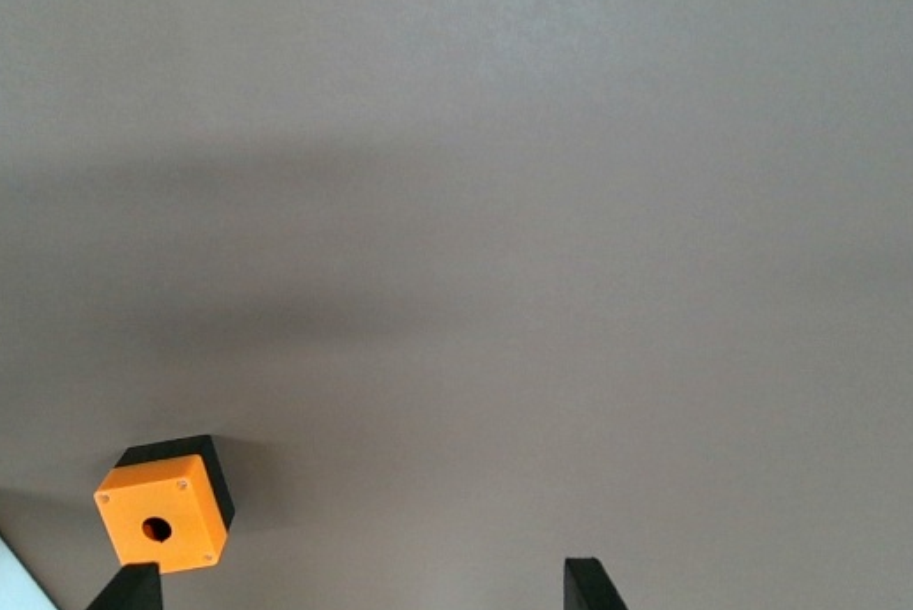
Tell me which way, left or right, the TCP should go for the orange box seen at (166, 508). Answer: left
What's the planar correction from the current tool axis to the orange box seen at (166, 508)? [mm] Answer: left: 162 mm, then down: 114 mm
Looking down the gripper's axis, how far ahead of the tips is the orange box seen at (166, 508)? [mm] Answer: approx. 323 mm
